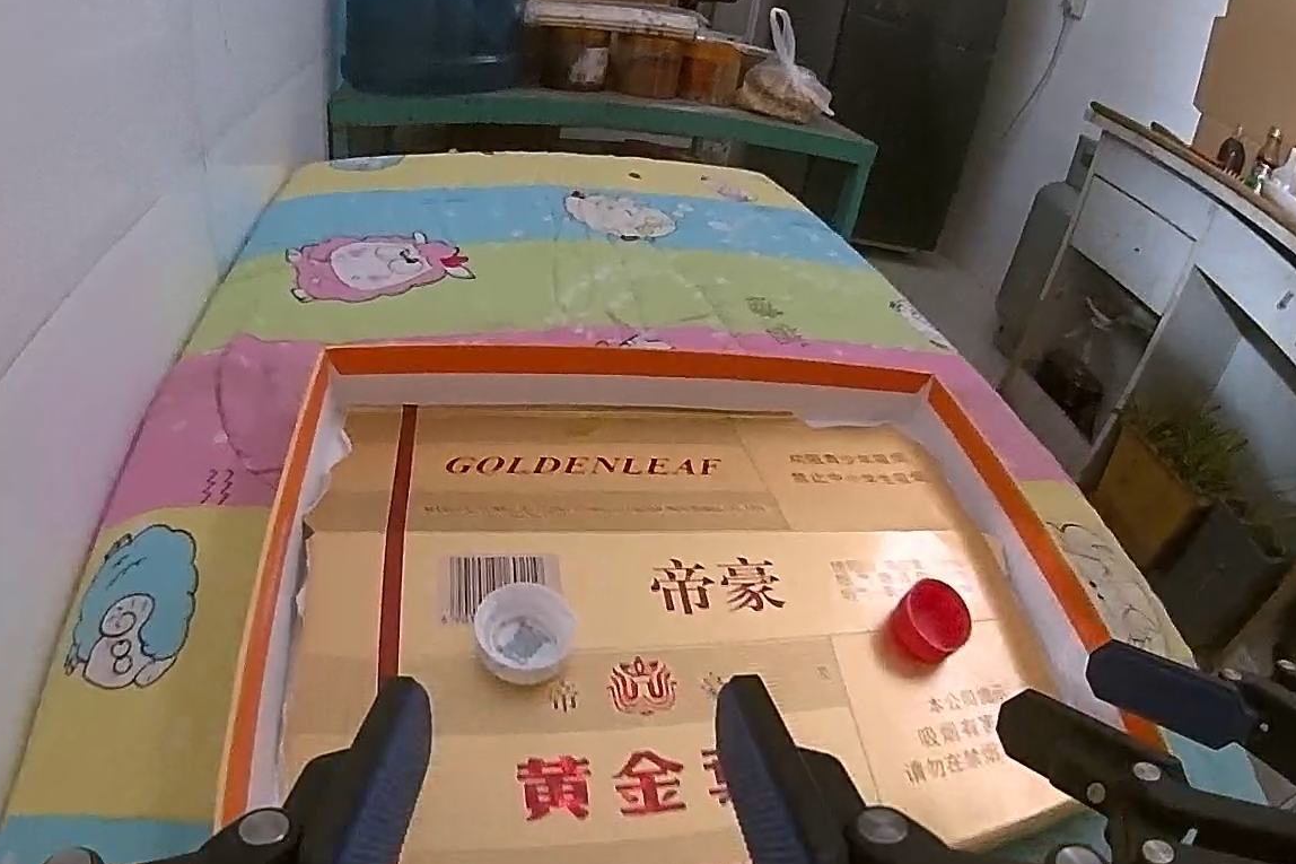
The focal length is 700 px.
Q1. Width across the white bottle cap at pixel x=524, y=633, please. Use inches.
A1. That'd be about 1.2 in.

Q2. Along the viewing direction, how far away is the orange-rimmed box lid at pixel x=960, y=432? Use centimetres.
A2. The orange-rimmed box lid at pixel x=960, y=432 sits about 30.4 cm away.

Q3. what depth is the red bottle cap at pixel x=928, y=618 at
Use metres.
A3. Its depth is about 0.233 m.

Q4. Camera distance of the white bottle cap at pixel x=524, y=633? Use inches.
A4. About 8.4 in.

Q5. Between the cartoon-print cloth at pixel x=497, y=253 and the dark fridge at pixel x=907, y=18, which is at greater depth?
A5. The dark fridge lies farther out.

